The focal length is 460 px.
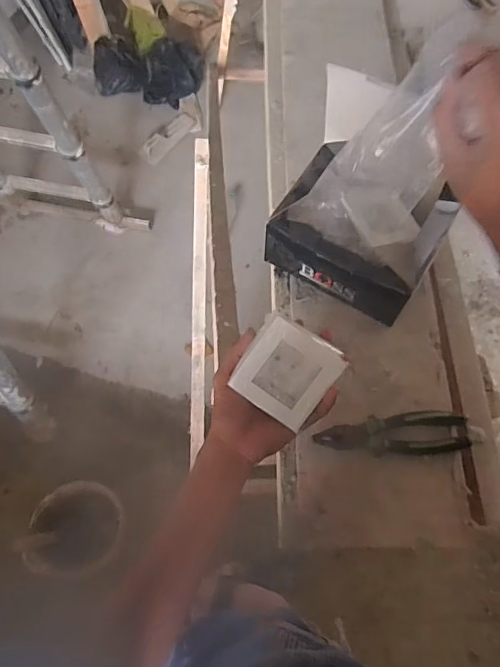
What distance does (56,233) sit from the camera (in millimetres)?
1828

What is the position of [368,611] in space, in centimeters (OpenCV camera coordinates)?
(36.3, 85.4, 140.4)

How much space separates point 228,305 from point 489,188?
48.1cm

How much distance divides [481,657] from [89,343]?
1.597 metres

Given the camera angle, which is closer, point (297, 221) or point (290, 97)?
point (297, 221)

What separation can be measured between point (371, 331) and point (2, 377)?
1.022 m

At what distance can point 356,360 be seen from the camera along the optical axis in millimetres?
615

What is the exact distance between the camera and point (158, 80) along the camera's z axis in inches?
84.06

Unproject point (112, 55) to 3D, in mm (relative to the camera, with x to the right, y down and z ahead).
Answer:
(-633, -1281, 2105)

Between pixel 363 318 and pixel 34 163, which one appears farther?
pixel 34 163

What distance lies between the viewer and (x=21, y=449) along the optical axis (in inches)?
62.22

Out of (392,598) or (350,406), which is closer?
(350,406)

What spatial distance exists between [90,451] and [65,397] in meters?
0.208

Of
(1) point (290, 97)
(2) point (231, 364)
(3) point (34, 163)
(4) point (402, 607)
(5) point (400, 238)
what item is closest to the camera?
(2) point (231, 364)

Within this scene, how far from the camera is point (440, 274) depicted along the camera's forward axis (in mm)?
683

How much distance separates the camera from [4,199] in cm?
179.4

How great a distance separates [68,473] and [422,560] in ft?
3.966

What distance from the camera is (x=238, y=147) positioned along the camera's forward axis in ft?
6.721

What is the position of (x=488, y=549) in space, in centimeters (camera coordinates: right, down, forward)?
(75.0, 67.9, 143.8)

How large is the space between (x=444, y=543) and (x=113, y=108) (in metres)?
2.197

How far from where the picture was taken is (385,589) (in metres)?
1.424

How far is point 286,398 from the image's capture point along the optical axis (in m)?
0.462

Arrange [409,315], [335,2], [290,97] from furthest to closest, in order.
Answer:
1. [335,2]
2. [290,97]
3. [409,315]
